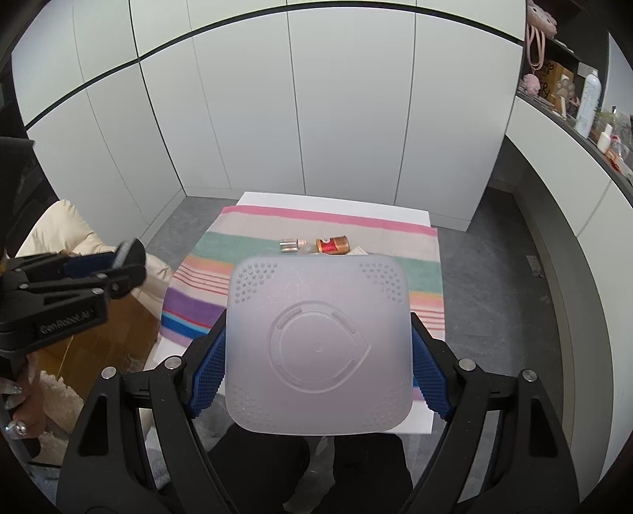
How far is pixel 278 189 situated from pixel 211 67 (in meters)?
0.752

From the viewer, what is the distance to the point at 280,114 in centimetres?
94.4

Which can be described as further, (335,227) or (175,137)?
(175,137)

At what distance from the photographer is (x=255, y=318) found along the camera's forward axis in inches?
3.67

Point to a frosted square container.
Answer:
[316, 340]

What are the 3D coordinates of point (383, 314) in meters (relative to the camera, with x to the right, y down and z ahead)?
(0.027, 0.026, 0.095)

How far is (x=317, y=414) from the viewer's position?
0.264 ft

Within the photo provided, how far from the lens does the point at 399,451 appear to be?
11.96 inches

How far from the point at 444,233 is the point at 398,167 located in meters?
0.449

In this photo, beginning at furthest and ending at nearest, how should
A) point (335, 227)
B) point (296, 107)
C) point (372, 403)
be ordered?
point (296, 107)
point (335, 227)
point (372, 403)

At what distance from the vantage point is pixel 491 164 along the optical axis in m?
0.832

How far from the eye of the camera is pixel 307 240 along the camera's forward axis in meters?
0.569

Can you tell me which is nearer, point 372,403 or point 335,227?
point 372,403

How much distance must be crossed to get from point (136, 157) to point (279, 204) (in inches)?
41.10

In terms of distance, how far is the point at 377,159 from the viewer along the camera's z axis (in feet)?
3.313

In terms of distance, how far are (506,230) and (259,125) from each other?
151.0 centimetres

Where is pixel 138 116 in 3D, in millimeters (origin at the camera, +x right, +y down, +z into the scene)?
(-990, -740, 917)

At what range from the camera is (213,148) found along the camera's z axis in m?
1.163
